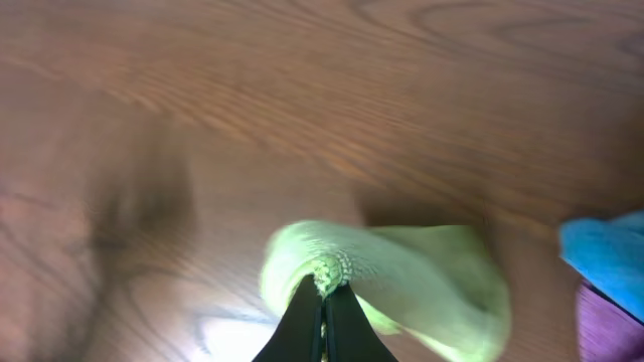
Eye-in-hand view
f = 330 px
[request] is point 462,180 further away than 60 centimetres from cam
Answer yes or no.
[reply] no
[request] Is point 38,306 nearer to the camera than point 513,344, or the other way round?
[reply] Looks like point 513,344.
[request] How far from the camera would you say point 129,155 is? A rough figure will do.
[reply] Depth: 47 centimetres.
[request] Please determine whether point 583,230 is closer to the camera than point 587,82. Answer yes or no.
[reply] yes
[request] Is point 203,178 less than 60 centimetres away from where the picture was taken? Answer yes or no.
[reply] yes
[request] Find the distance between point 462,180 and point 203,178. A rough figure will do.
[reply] About 32 centimetres.
